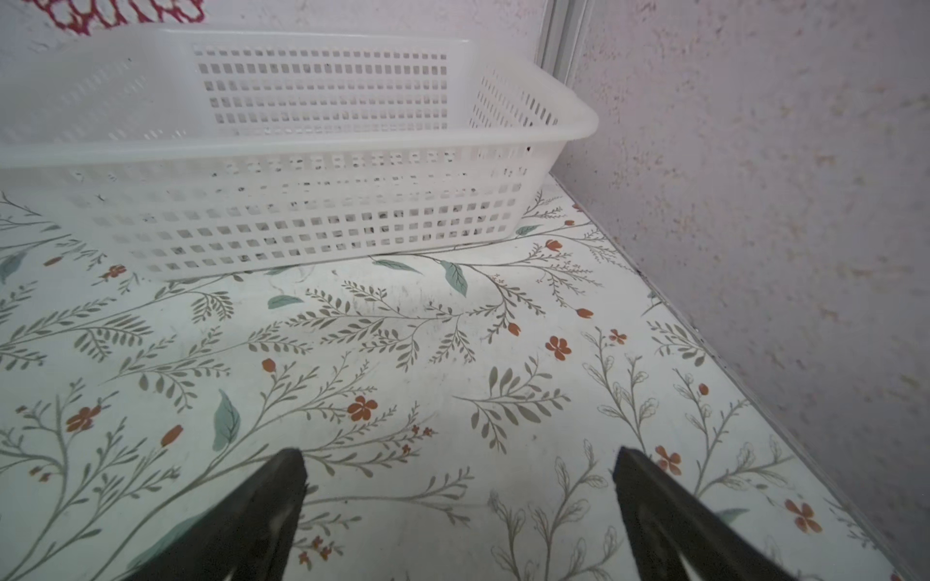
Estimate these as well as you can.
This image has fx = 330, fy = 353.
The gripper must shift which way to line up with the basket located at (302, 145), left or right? Left, judging by the image.
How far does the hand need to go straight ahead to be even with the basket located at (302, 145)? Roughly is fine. That'd be 0.11 meters.
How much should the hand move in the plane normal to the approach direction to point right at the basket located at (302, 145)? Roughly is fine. Move the gripper 0.07 meters to the left and 0.07 meters up.
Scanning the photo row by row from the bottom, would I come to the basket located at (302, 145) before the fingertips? No.
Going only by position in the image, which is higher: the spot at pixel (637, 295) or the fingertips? In the image, the spot at pixel (637, 295) appears higher than the fingertips.
